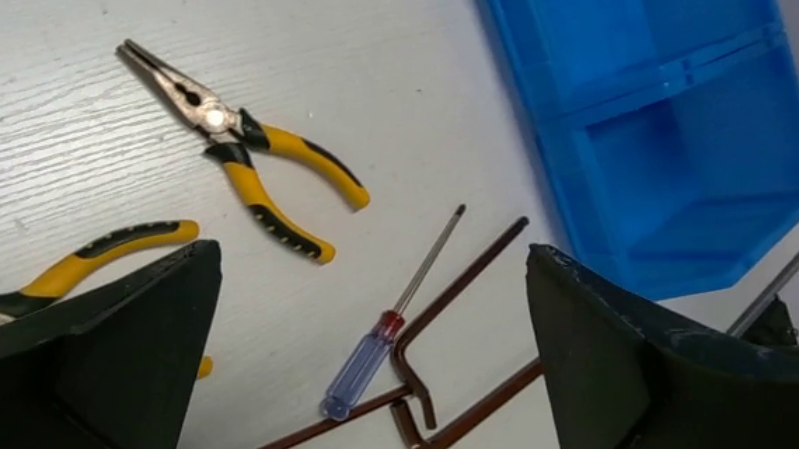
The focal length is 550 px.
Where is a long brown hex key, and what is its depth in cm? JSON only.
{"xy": [426, 448], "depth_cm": 36.1}
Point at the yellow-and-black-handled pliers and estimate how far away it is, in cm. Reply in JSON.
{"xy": [230, 131], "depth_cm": 31.2}
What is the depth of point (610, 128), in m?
0.50
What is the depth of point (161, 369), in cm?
11.4
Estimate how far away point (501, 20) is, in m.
0.42
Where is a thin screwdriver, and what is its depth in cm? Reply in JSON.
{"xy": [352, 380], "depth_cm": 33.4}
